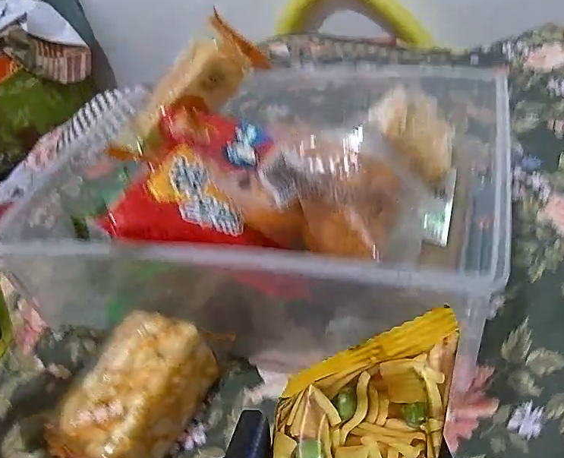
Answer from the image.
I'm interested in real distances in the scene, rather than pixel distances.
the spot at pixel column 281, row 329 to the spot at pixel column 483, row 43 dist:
134.5 cm
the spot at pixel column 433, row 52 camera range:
64.1 cm
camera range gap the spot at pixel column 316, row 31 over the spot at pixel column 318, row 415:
127.5 cm
